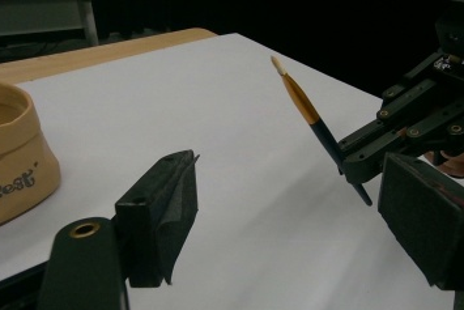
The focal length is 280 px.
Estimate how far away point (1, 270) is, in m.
0.185
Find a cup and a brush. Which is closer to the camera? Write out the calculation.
Cup: pixel (15, 157), depth ≈ 18.8 cm
Brush: pixel (311, 118), depth ≈ 14.9 cm
Depths: 14.9 < 18.8
Answer: brush
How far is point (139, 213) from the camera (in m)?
0.066
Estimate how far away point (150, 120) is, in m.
0.331
